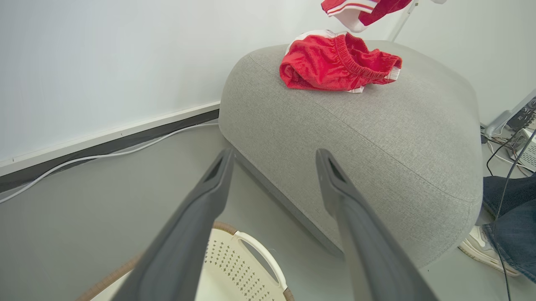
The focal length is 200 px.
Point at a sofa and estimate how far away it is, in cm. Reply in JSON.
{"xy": [377, 138], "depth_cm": 31.0}
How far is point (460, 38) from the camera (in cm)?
112.4
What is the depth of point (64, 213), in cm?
36.2
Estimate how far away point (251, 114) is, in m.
0.41
